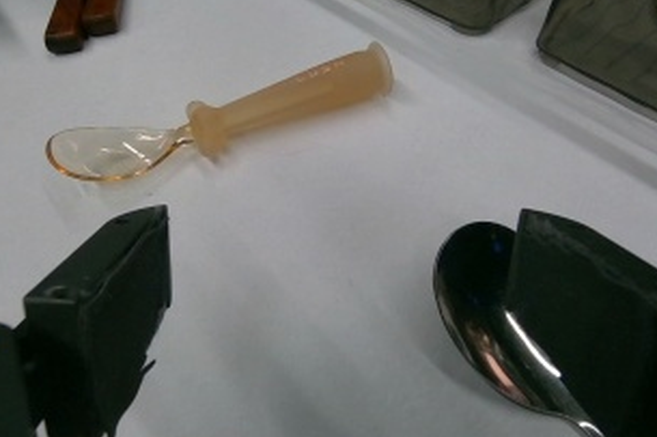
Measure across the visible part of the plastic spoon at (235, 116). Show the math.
Physical size ~ 12.9 cm
Edges: (57, 167), (391, 73)
Size in the image = sqrt((391 - 57)**2 + (167 - 73)**2) = 347 px
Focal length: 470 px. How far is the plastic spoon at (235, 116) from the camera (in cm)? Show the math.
Distance = focal length * physical size / size in the image = 470 * 12.9 / 347 = 17.5 cm
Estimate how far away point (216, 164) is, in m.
0.174
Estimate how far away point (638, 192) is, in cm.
15.1
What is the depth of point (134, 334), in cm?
7.5
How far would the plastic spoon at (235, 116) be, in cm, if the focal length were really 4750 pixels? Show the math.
Distance = focal length * physical size / size in the image = 4750 * 12.9 / 347 = 176.6 cm
